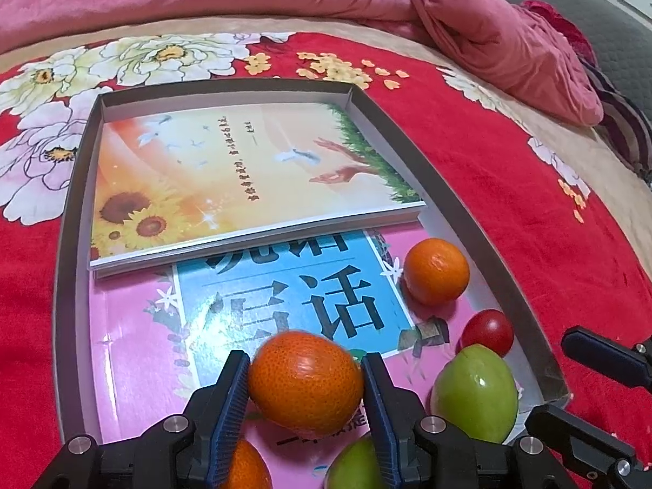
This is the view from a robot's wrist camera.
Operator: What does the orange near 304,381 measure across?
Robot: Around 39 mm across.
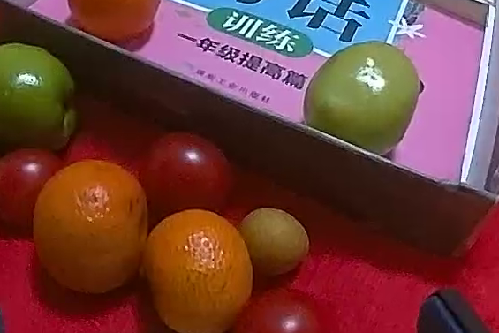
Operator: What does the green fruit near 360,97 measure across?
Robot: Around 37 mm across.
